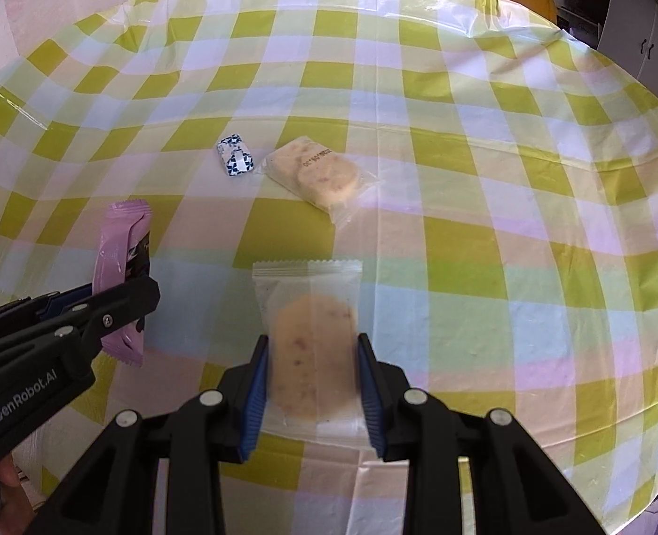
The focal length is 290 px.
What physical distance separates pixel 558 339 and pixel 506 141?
0.19 m

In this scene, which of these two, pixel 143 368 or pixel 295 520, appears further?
pixel 143 368

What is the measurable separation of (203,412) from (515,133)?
332 millimetres

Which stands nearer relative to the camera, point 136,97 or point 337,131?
point 337,131

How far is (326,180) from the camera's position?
6.85 inches

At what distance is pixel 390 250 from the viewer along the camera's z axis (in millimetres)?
169

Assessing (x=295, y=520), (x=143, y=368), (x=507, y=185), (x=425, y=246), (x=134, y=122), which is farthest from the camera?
(x=134, y=122)

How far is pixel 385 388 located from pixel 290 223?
0.397ft

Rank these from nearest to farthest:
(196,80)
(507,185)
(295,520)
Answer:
(295,520), (507,185), (196,80)

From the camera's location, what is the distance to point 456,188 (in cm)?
19.9

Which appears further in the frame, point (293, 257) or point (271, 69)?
point (271, 69)

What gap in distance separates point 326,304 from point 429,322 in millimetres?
63

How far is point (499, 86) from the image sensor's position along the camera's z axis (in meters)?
0.25

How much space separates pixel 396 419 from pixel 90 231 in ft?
0.80

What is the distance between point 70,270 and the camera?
0.15 metres

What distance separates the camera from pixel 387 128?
0.772 feet

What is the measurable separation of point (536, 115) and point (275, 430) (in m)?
0.38

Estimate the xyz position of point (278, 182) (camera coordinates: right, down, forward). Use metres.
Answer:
(-0.034, -0.059, 0.191)

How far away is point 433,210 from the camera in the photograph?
7.35 inches

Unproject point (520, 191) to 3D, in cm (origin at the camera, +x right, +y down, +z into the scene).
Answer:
(16.4, -6.5, 20.2)

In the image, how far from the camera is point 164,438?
0.06m

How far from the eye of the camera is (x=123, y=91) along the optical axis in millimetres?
263

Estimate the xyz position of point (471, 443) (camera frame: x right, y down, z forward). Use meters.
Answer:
(0.040, 0.048, 0.062)
